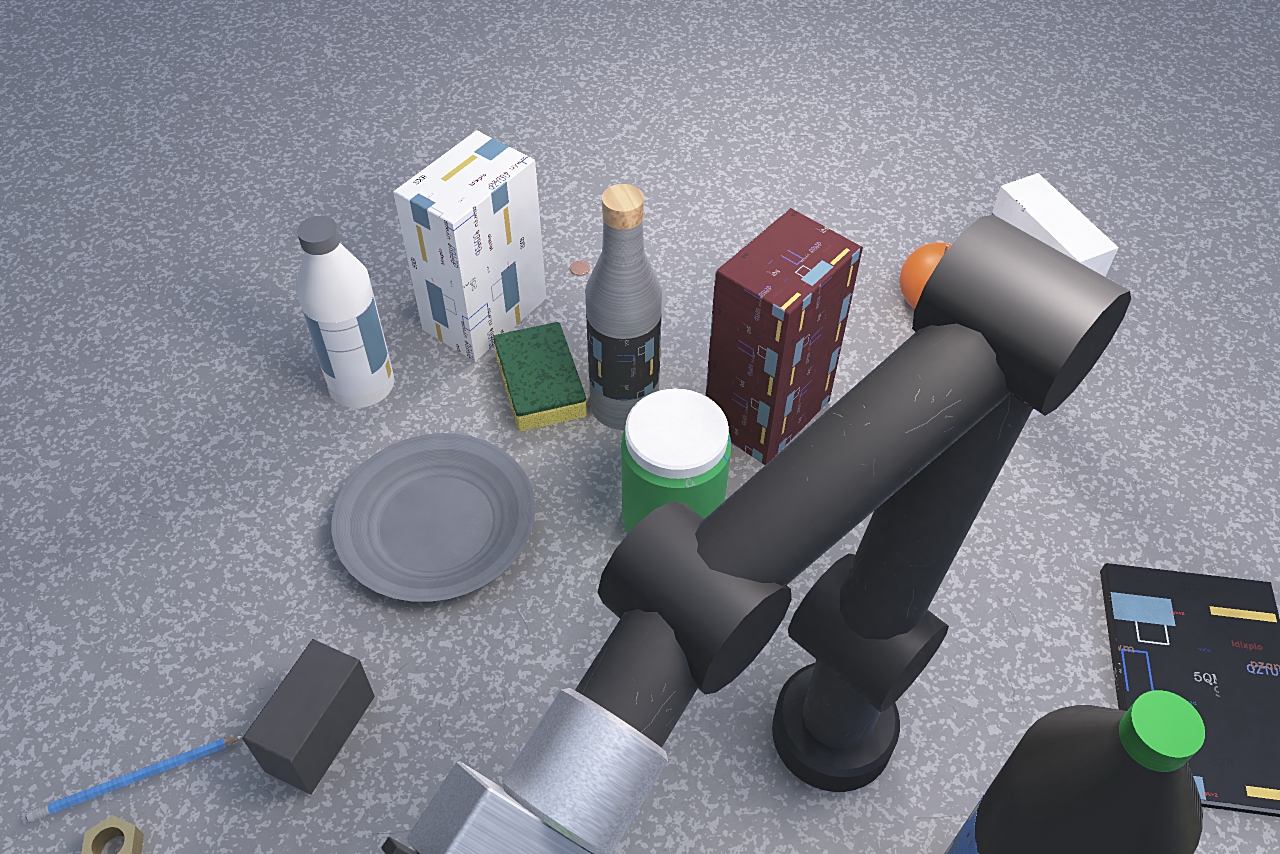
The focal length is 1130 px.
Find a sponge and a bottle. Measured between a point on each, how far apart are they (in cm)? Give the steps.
Sponge: pixel (540, 376), depth ≈ 97.1 cm
Bottle: pixel (622, 312), depth ≈ 85.8 cm
Offset in the image plane ≈ 8.4 cm
Depth offset = 97.1 - 85.8 = 11.3 cm
Distance = √(offset in the image plane² + depth offset²) = √(8.4² + 11.3²) = 14.1 cm
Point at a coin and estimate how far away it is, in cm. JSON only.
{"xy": [579, 268], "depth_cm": 108.9}
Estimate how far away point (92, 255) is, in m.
1.100
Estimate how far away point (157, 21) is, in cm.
135.0
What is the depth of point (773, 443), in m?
0.931
